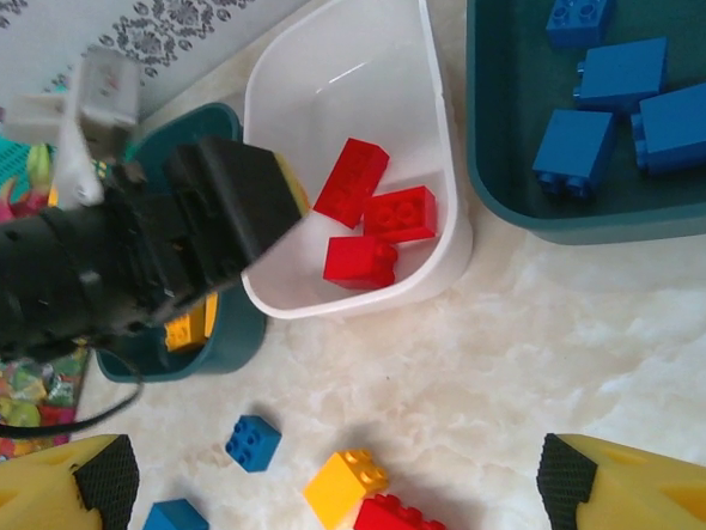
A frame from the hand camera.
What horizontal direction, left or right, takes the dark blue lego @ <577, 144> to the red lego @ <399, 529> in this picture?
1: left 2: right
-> 1
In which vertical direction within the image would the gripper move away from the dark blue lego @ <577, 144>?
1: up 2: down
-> 2
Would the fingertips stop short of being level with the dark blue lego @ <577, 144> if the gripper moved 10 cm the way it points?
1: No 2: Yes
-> 2
